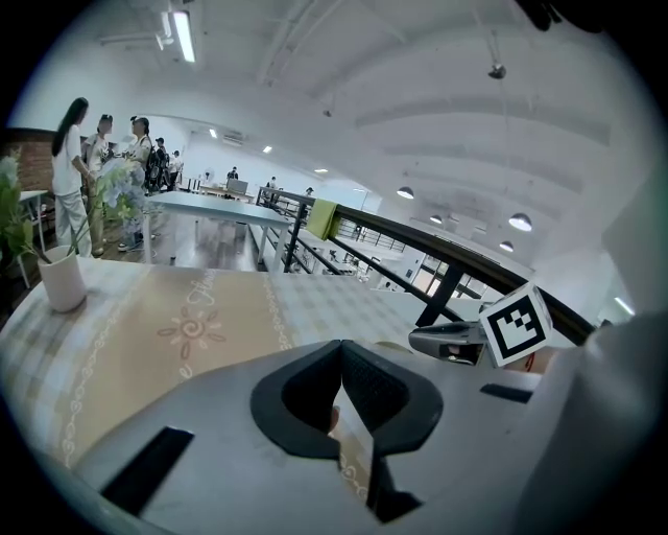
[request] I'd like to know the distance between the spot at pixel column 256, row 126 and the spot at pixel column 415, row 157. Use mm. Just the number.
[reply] 3978
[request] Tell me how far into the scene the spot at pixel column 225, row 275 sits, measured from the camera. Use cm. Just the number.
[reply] 35.4
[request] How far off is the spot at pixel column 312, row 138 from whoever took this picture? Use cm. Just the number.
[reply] 309.8
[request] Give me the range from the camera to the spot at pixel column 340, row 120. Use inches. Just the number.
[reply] 119.9
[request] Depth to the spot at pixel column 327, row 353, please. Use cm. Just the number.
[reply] 8.6
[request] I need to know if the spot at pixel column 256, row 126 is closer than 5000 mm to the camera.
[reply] yep
